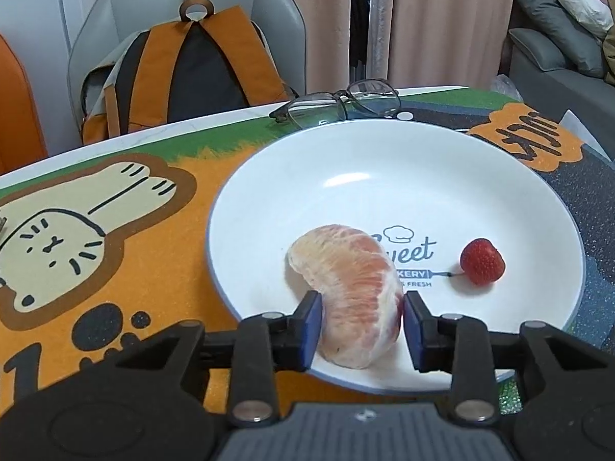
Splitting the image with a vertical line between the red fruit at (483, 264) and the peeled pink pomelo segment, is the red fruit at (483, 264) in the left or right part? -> right
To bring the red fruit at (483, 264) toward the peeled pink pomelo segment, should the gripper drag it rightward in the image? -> no
